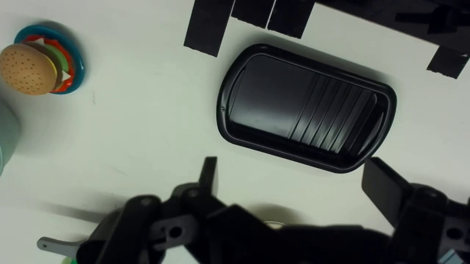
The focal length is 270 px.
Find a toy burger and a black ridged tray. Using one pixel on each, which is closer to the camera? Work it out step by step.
Toy burger: pixel (33, 69), depth: about 34.8 cm
Black ridged tray: pixel (304, 110), depth: about 41.7 cm
Compare the depths: 34.8 < 41.7
Closer: toy burger
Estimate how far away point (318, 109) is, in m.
0.415
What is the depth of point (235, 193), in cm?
49.2
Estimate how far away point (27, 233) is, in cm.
54.8
